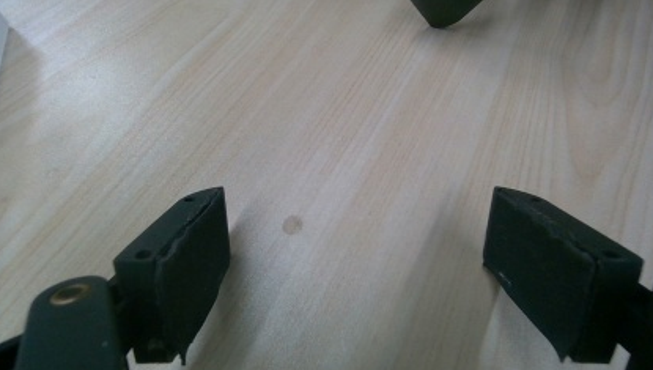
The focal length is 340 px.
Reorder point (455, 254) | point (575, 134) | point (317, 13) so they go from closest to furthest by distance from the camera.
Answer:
point (455, 254), point (575, 134), point (317, 13)

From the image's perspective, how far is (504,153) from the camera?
4.88 inches

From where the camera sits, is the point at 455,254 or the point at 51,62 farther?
the point at 51,62

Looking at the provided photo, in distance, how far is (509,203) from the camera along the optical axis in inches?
3.22

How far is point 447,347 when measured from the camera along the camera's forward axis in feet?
0.305

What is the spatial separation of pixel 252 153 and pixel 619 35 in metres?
0.174

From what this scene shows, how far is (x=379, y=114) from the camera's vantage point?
0.132 meters

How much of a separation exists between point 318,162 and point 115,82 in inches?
3.61

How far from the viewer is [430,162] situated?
12.2cm

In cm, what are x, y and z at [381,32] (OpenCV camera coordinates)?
(2.5, -6.9, 15.5)

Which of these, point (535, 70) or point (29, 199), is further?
point (535, 70)

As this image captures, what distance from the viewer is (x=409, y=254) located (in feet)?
0.346

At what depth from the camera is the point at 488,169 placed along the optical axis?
121 millimetres

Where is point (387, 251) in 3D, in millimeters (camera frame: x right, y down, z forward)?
(19, 20, 106)

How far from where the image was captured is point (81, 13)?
0.159 metres

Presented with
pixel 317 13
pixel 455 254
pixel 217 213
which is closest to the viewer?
pixel 217 213

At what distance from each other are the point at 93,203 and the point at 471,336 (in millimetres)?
124

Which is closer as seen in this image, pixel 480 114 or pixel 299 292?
pixel 299 292

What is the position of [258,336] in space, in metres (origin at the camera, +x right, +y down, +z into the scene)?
(-0.019, 0.042, 0.094)

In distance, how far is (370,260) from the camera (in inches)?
4.10

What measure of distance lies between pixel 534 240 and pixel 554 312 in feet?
0.048

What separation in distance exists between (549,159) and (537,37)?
0.225 ft

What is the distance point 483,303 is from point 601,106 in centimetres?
9.9
